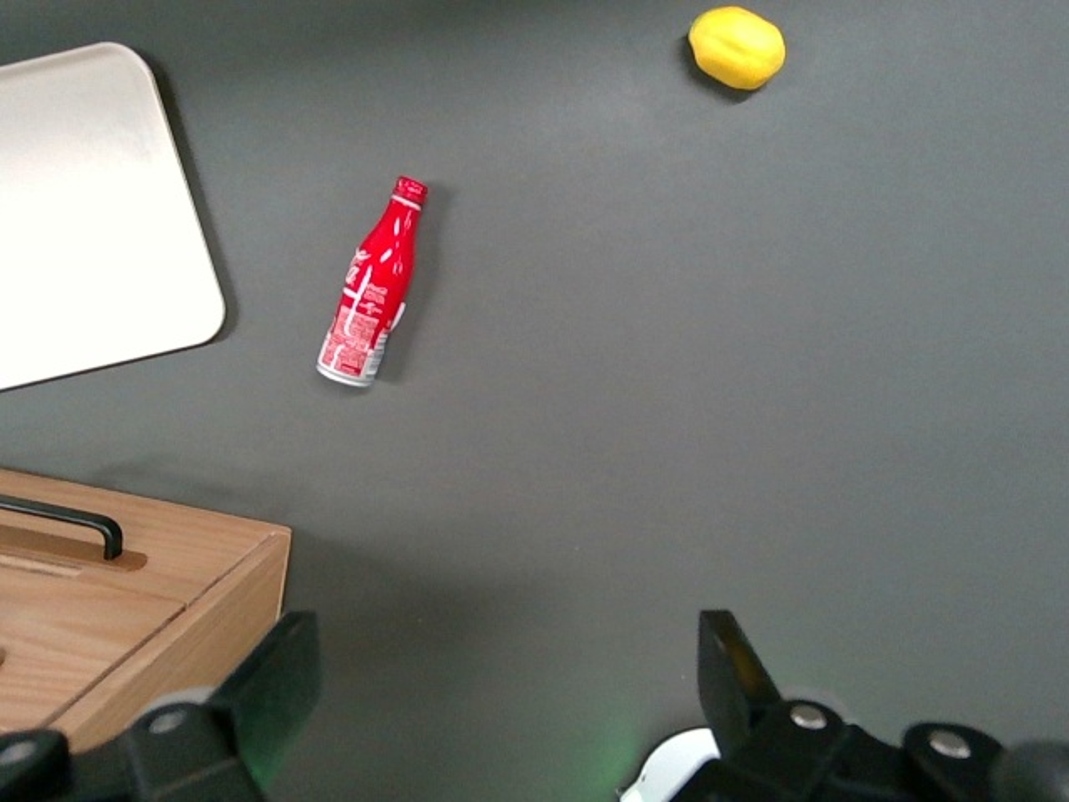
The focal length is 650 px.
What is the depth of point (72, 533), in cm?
53.9
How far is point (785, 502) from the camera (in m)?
0.641
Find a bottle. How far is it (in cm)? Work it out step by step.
Pixel: (369, 313)
Endpoints: (343, 383), (413, 181)
Apparent size = sqrt((413 - 343)**2 + (383 - 181)**2) = 214 px
True size ~ 18.9 cm
Distance = focal length * true size / apparent size = 650 * 18.9 / 214 = 57.4 cm
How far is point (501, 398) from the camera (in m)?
0.622
